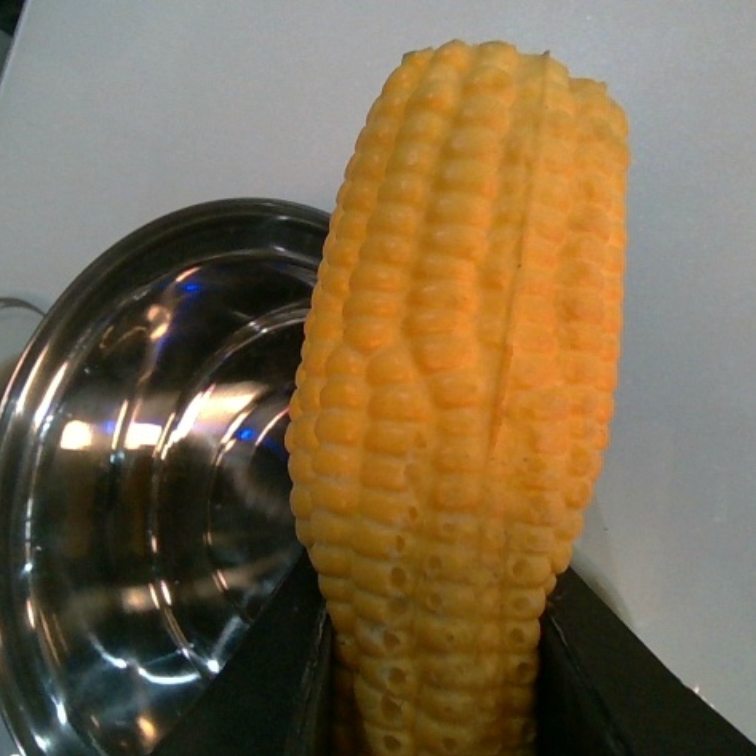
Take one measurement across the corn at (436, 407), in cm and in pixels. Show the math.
Real size: about 3.9 cm
Endpoints: (296, 381), (608, 440)
Size in pixels = sqrt((608 - 296)^2 + (440 - 381)^2) = 318 px
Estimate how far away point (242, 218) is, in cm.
24.9
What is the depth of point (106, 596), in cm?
31.6
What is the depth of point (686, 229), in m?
0.297
